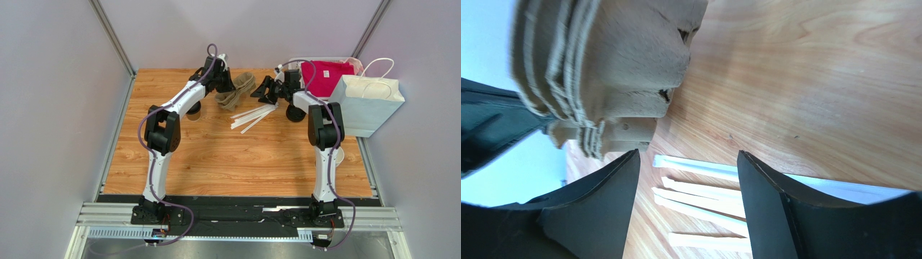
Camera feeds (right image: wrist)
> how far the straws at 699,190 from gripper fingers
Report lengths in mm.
Something like 93 millimeters.
